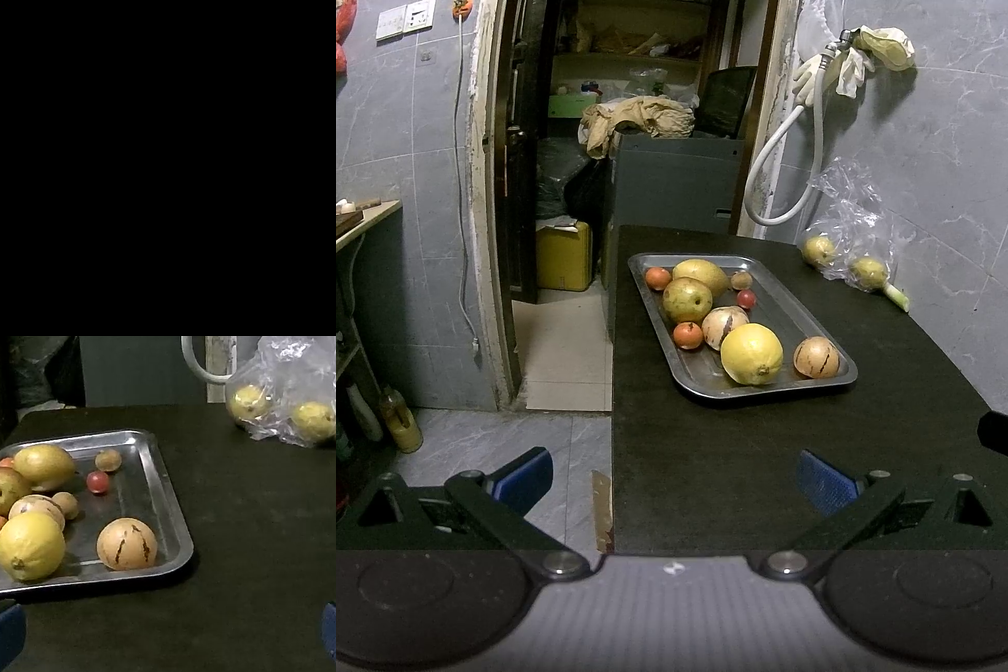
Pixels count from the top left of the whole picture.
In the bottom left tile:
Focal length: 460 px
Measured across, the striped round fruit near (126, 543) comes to 5 centimetres.
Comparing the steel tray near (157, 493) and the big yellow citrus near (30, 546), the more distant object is the steel tray.
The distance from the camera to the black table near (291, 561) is 38 centimetres.
